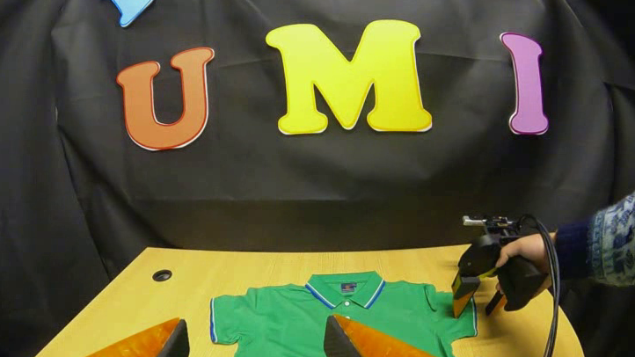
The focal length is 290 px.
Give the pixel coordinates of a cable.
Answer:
(556, 293)

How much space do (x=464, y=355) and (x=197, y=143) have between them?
755mm

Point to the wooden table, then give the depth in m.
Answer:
(113,317), 0.413 m

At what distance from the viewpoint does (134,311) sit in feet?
1.466

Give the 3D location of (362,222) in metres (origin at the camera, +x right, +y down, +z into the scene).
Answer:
(0.112, 0.119, 0.671)

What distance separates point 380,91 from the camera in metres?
0.582

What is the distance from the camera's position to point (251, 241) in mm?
699

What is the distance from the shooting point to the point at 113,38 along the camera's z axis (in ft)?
1.903

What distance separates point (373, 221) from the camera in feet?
2.191

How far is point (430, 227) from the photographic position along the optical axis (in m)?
0.662

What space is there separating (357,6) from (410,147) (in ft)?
1.277

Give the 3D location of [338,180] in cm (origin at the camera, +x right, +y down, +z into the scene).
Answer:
(4.8, 0.5, 63.8)

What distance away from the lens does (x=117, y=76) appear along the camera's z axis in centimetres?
60.6

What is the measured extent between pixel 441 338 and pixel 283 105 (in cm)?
61.1

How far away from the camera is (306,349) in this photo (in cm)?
38.5

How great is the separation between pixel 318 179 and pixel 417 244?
0.320 metres
